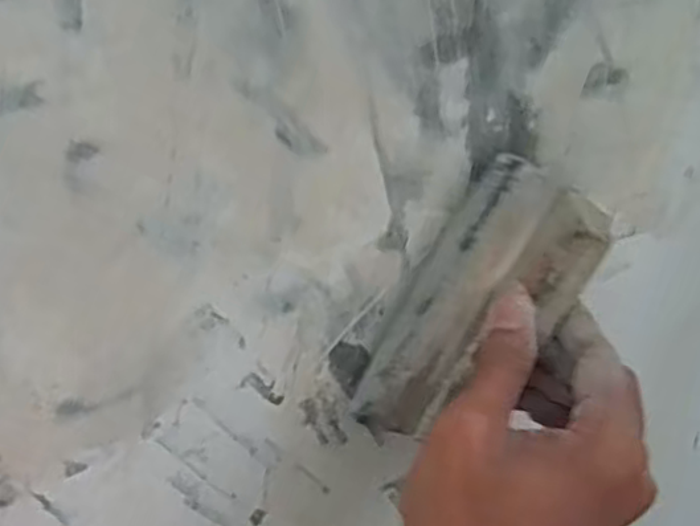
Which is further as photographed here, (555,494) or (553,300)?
(553,300)

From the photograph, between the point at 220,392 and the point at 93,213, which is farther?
the point at 220,392

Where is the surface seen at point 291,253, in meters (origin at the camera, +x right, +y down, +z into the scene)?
(-0.022, -0.003, 0.335)

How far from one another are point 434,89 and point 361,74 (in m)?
0.031

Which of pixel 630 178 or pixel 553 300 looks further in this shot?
pixel 630 178

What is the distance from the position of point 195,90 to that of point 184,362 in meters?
0.103

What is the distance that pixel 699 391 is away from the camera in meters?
0.496

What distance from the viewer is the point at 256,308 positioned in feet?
1.114

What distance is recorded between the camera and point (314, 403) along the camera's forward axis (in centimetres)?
37.1

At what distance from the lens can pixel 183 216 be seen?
31.1 cm

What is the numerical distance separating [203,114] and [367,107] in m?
0.060

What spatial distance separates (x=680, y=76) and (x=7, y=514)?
33.0cm

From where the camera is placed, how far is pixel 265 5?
11.52 inches

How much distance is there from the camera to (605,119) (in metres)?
0.369

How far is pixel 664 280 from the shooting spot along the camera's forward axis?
43.4cm

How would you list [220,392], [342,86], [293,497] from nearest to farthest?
[342,86], [220,392], [293,497]

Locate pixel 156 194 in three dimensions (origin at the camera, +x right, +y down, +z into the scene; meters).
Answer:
(-0.064, -0.022, 0.304)

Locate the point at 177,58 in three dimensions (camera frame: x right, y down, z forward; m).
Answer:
(-0.053, -0.064, 0.288)

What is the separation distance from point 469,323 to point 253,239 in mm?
96

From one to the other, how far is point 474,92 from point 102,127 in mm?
137

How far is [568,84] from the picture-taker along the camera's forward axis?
1.157 ft

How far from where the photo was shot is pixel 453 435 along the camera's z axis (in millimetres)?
308

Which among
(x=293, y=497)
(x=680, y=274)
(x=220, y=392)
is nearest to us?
(x=220, y=392)
